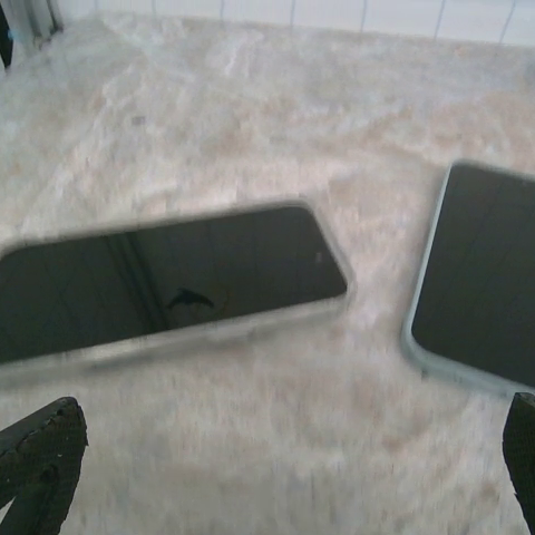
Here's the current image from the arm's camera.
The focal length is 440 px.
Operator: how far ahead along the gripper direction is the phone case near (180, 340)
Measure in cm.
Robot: 7
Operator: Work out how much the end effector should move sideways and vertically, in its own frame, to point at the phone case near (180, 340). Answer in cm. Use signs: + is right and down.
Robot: (-4, 3)
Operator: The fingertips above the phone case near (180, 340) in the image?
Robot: no
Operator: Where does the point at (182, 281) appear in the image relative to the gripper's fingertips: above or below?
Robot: above
